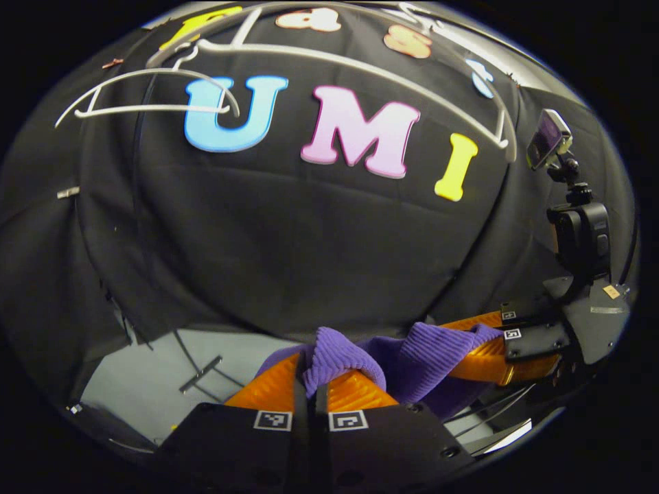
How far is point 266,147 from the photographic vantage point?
0.519 metres

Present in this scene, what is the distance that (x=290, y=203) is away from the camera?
604mm

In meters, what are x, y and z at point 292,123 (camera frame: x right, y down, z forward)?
(-0.091, -0.374, 0.495)

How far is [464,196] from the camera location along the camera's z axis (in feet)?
2.095

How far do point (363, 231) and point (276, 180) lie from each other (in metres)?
0.312

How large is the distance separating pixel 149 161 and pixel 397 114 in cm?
72.0

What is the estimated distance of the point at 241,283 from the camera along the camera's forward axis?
72.1 centimetres

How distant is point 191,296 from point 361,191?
72.8cm

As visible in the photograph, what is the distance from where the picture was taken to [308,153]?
541 millimetres

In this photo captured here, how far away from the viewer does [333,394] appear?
0.272ft

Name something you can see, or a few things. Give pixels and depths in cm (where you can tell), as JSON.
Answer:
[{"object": "purple knit garment", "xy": [415, 346]}, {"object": "bare white hanger", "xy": [366, 65]}, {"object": "grey floor", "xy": [160, 370], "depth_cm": 52.6}]

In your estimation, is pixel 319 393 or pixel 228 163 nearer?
pixel 319 393

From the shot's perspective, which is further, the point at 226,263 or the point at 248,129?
the point at 226,263

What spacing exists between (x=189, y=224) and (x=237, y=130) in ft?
1.131

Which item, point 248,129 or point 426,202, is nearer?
point 248,129

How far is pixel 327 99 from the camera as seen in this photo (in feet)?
1.524

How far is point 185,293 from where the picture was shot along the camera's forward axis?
0.668 meters

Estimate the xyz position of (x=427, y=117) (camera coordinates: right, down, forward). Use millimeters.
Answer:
(300, -433, 499)
